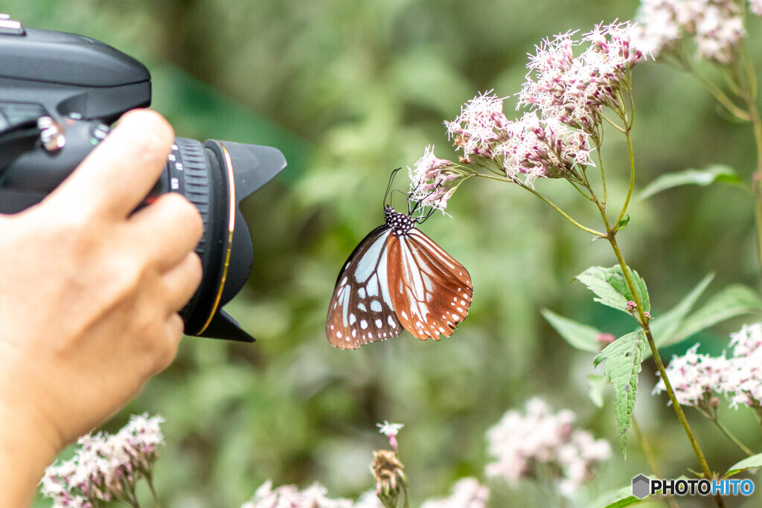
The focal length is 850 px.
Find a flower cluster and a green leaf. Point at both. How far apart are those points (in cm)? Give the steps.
Flower cluster: at (543, 121), depth ≈ 33.1 cm
Green leaf: at (623, 377), depth ≈ 30.1 cm
Offset in the image plane ≈ 9.7 cm
Depth offset = 33.1 − 30.1 = 3.0 cm
Straight-line distance = √(offset in the image plane² + depth offset²) = √(9.7² + 3.0²) = 10.2 cm
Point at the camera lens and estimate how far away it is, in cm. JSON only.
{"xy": [222, 222], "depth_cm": 34.0}
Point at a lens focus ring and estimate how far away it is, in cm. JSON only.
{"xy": [194, 181], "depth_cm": 34.0}
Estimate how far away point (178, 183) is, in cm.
33.7
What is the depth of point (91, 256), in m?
0.285
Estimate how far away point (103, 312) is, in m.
0.288
